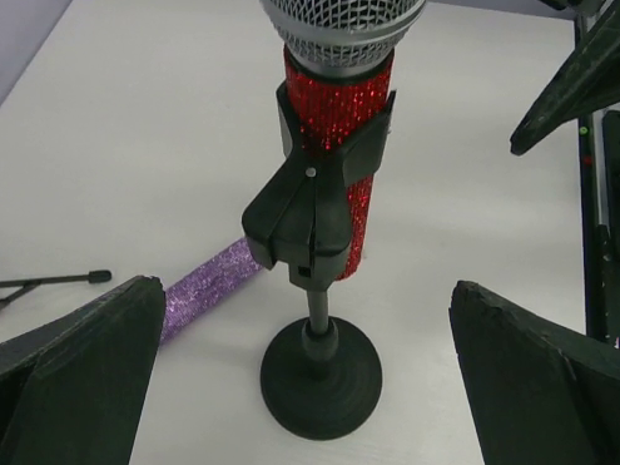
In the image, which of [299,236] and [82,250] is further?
[82,250]

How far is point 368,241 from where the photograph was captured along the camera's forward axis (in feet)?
1.671

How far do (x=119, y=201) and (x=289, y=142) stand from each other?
409 mm

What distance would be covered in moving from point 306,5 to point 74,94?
581mm

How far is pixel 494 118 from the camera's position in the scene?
58.1 cm

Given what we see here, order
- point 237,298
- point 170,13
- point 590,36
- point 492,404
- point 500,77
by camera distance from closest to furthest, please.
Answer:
point 492,404, point 590,36, point 237,298, point 500,77, point 170,13

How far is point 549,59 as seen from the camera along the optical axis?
0.624 m

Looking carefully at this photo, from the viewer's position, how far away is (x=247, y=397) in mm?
441

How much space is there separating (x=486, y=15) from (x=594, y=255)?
1.195ft

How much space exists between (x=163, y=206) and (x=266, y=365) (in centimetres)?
21.2

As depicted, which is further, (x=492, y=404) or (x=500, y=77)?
(x=500, y=77)

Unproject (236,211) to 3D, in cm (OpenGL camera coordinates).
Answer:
(-7.9, 2.3, -53.2)

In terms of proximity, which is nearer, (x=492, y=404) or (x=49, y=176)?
(x=492, y=404)

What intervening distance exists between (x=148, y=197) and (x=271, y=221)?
0.409 m

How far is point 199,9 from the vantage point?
68.8cm

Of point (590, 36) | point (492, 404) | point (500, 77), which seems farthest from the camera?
point (500, 77)

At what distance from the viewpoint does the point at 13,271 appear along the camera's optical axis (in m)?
0.507

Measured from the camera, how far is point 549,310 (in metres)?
0.471

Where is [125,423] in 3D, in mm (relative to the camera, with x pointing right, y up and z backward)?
(-45, -46, -120)

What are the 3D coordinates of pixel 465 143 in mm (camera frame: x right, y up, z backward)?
(180, 103, -565)

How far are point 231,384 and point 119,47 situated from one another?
0.477m

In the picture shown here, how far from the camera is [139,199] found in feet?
1.781

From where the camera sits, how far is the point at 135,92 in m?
0.618
